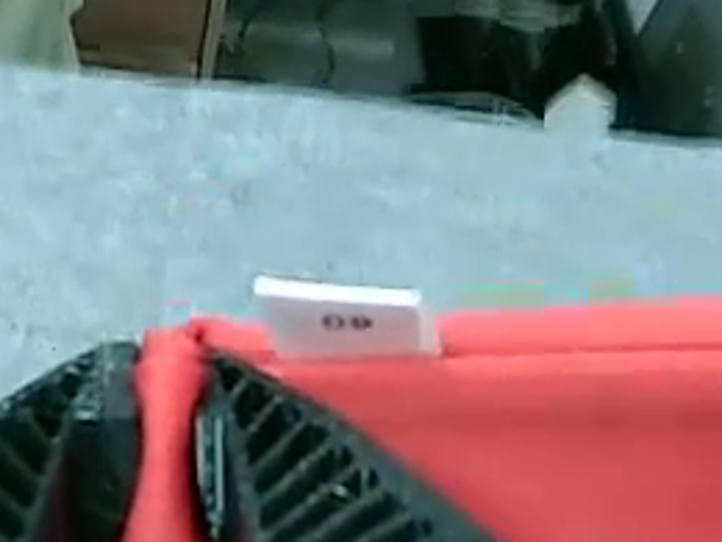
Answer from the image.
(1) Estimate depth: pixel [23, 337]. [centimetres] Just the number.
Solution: 49.3
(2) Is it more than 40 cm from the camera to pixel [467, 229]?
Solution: Yes
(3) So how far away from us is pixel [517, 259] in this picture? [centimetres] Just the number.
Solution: 56.7
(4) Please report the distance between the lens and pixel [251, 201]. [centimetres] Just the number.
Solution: 56.2
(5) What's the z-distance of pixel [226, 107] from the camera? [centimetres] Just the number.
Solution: 60.0
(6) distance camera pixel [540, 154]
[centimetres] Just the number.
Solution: 61.4
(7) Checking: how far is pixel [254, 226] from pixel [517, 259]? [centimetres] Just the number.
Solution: 11.6
